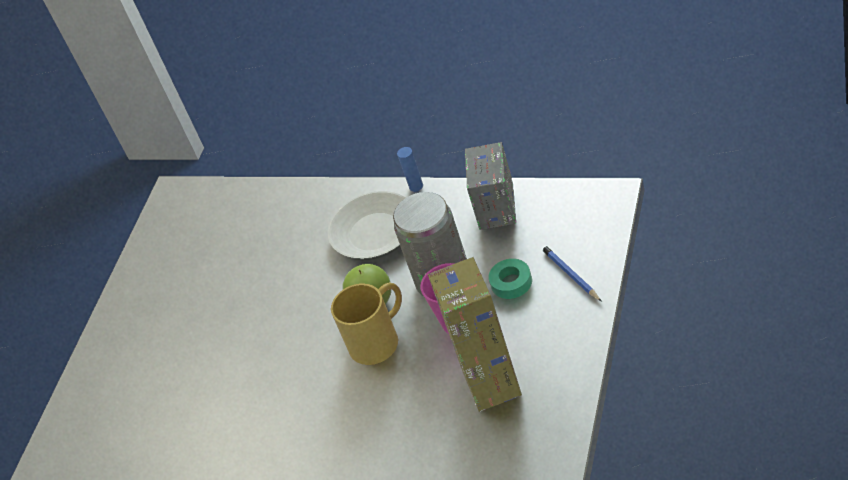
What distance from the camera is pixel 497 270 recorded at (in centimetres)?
212.7

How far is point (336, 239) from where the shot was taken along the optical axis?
7.406ft

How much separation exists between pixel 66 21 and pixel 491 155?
1.542 meters

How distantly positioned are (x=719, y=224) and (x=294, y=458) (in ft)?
4.518

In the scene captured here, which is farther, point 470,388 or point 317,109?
point 317,109

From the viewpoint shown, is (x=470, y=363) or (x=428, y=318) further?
(x=428, y=318)

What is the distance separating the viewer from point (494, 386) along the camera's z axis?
1.952 meters

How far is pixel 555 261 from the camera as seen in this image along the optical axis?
6.979ft

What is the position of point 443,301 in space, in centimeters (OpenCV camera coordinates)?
(2.5, 8.0, 184.1)

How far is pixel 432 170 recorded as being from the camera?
3385 mm

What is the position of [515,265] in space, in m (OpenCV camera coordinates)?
(0.137, 0.038, 2.125)

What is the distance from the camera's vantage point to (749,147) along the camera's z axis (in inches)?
125.57

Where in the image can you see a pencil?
(570, 272)

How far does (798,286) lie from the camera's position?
9.492 ft

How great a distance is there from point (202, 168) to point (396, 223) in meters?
1.633

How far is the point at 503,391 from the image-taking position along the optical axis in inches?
77.37

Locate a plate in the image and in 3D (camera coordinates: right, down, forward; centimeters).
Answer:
[365, 225], at (-9.4, -2.3, 228.1)

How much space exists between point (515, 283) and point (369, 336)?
234mm

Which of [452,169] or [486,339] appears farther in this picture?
[452,169]
